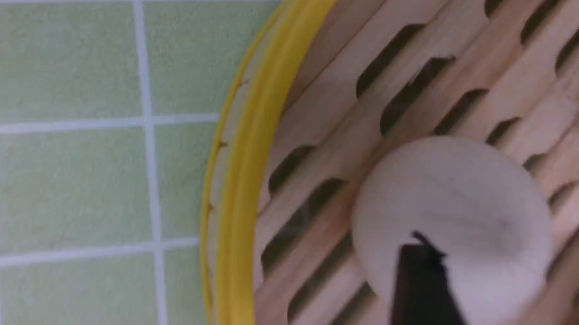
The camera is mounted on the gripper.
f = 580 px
distance camera to pixel (326, 135): 7 inches.
distance camera to pixel (198, 55): 7 inches.
distance camera to pixel (99, 157): 7 inches.
distance camera to pixel (393, 49): 7 inches.
distance camera to pixel (218, 122): 7 inches.
distance camera to pixel (575, 265): 7 inches.
distance camera to pixel (61, 194): 7 inches.
